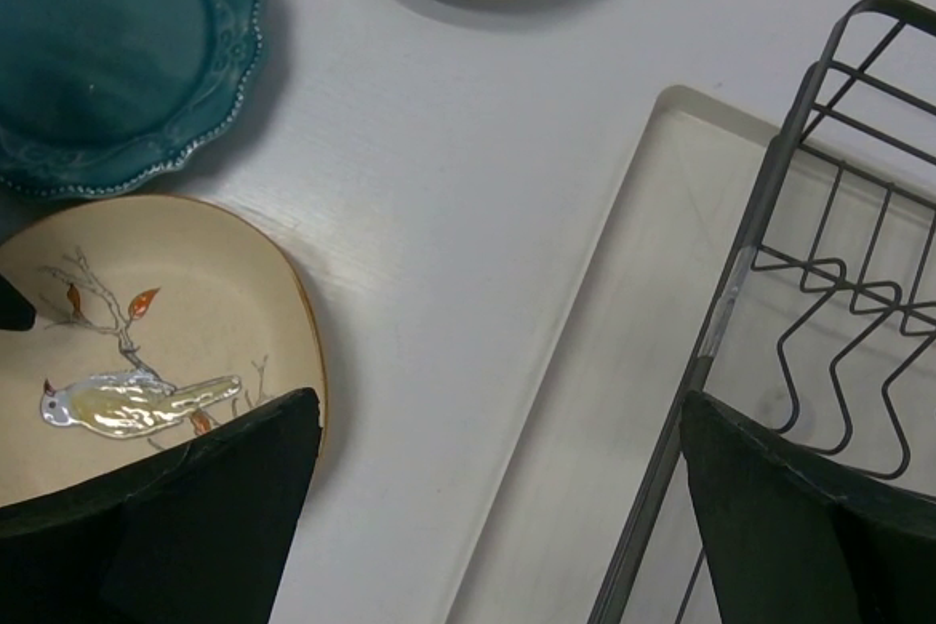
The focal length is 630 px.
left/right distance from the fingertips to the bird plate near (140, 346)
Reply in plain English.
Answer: The side-to-side move that centers the gripper on the bird plate near (140, 346) is 208 mm left.
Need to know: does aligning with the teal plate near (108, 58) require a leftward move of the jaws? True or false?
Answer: true
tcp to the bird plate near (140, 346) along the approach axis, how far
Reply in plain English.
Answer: Measured along the approach axis, the fingertips are short of the bird plate near (140, 346) by 132 mm.
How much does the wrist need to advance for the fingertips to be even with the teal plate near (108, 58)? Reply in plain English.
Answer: For the fingertips to be even with the teal plate near (108, 58), the arm must advance 260 mm.
